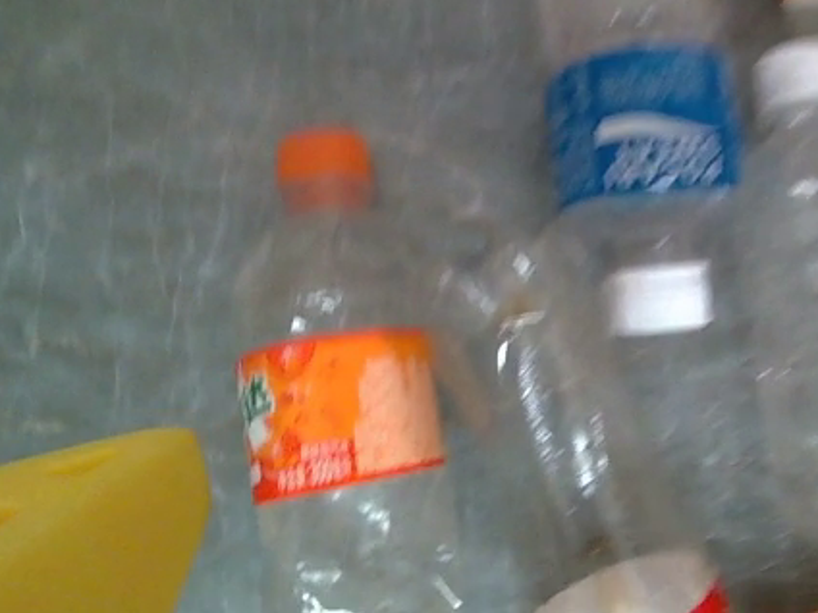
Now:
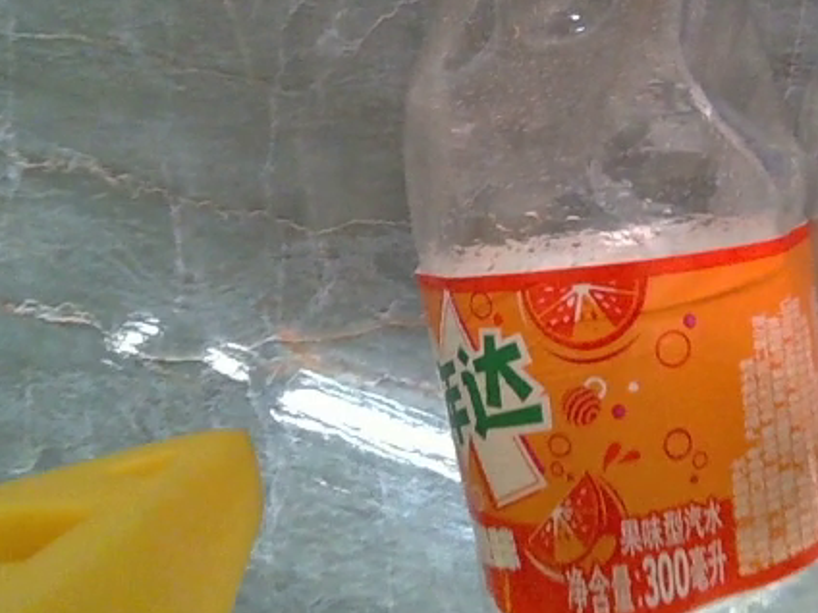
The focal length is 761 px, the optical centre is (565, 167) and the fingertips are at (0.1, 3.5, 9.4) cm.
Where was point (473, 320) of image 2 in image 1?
[248, 370]
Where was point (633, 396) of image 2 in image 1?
[307, 394]
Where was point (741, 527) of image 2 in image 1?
[359, 451]
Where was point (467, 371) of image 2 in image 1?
[245, 393]
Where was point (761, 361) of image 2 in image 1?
[370, 378]
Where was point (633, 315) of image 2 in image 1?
[309, 359]
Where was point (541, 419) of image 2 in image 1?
[270, 408]
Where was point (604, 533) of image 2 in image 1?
[293, 452]
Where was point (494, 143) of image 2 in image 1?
[266, 295]
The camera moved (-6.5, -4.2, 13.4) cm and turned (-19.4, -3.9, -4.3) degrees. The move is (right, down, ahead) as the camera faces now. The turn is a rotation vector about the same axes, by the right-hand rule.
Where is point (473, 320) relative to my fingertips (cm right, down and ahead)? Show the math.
Match in image 1: (248, 370)
Lens distortion: small
Corrected for the turn = (248, 370) rotated by (19.4, 3.9, 4.3) degrees = (311, 85)
Parallax in y = 85 - 320 = -235 px
Pixels from centre = 85 - 167 = -82 px
Depth = (focal length × move down - pixels from centre × move ahead) / parallax = (761 × (-4.2) - (-82) × 13.4) / (-235) = (-3196.2 - (-1098.8)) / (-235) = -2097.4 / (-235) = 8.9 cm
Right of the camera = (x - centre x) × depth / focal length = (473 - 565) × 8.9 / 761 = -1.1 cm
Down from the camera = (y - centre y) × depth / focal length = (320 - 167) × 8.9 / 761 = 1.8 cm
Offset = (right, down, depth) - fingertips = (-1.1, 1.8, 8.9) - (0.1, 3.5, 9.4) = (-1.2, -1.7, -0.5) cm
If I closed now, would that point be between the fingertips? maybe
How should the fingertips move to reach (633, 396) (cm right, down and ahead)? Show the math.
Match in image 1: (307, 394)
Lens distortion: small
Corrected for the turn = (307, 394) rotated by (19.4, 3.9, 4.3) degrees = (366, 111)
Parallax in y = 111 - 396 = -285 px
Pixels from centre = 111 - 167 = -56 px
Depth = (focal length × move down - pixels from centre × move ahead) / parallax = (761 × (-4.2) - (-56) × 13.4) / (-285) = (-3196.2 - (-750.4)) / (-285) = -2445.8 / (-285) = 8.6 cm
Right of the camera = (x - centre x) × depth / focal length = (633 - 565) × 8.6 / 761 = 0.8 cm
Down from the camera = (y - centre y) × depth / focal length = (396 - 167) × 8.6 / 761 = 2.6 cm
Offset = (right, down, depth) - fingertips = (0.8, 2.6, 8.6) - (0.1, 3.5, 9.4) = (0.7, -0.9, -0.8) cm
If I closed now, would that point be between the fingertips? maybe
